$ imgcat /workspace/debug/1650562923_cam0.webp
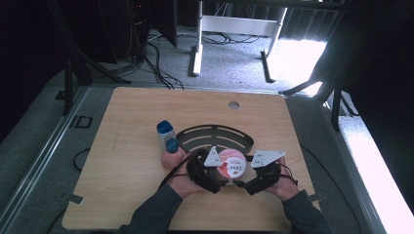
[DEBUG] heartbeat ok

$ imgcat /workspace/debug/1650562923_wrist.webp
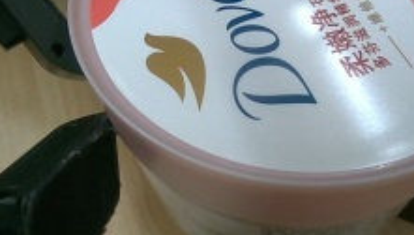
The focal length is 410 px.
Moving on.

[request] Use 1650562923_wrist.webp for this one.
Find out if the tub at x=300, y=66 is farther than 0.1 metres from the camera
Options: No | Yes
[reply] No
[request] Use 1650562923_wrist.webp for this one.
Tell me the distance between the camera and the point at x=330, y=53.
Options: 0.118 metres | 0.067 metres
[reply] 0.067 metres
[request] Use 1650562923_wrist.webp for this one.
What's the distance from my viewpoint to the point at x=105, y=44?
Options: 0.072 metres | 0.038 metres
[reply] 0.072 metres
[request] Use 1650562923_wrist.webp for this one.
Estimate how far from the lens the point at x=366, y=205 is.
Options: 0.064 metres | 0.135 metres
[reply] 0.064 metres
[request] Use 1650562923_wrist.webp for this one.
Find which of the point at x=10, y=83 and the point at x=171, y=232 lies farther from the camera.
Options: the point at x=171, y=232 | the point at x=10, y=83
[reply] the point at x=10, y=83
